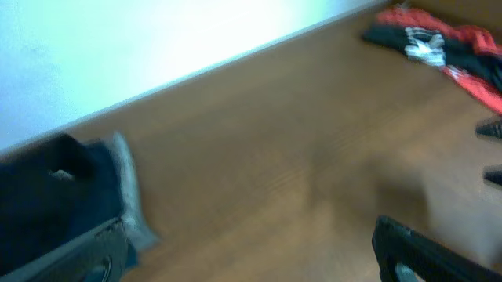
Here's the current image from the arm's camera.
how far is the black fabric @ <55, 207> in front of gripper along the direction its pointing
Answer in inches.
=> 8.0 inches.
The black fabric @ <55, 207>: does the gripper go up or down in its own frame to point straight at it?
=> Down.
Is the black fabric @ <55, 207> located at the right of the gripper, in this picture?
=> No.
